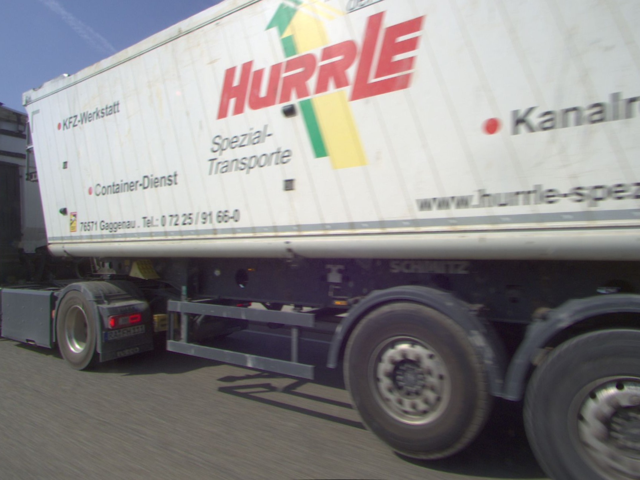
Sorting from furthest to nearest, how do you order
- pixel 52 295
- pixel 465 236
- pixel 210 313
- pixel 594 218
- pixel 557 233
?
pixel 52 295
pixel 210 313
pixel 465 236
pixel 557 233
pixel 594 218

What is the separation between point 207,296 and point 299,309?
61.5 inches

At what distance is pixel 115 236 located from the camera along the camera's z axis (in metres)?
4.82

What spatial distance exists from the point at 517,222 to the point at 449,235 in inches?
29.1

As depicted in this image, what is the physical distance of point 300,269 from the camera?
12.1 ft

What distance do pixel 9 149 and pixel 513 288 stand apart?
25.4 feet

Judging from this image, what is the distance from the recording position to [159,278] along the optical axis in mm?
5721

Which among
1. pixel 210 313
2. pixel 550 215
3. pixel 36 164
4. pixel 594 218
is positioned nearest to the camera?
pixel 594 218

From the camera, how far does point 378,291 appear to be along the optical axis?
3172 millimetres

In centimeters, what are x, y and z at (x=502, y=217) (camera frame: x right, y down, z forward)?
(107, -13, 226)

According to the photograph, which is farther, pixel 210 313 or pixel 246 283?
pixel 210 313

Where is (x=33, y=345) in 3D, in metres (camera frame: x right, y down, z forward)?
(-4.62, 1.64, 6.53)

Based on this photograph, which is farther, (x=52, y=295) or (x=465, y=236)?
(x=52, y=295)

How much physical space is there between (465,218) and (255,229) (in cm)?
184

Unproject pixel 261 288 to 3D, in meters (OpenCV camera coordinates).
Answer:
(-0.60, 0.49, 4.12)

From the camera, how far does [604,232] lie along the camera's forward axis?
2373 millimetres

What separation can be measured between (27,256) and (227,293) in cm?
428

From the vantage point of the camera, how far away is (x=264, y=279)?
4.12m

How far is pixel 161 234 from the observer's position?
4238mm

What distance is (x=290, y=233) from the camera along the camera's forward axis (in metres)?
3.26

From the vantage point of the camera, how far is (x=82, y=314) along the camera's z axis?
5.24 metres

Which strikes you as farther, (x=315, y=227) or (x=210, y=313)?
(x=210, y=313)

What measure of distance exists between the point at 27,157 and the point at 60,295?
2.46 m
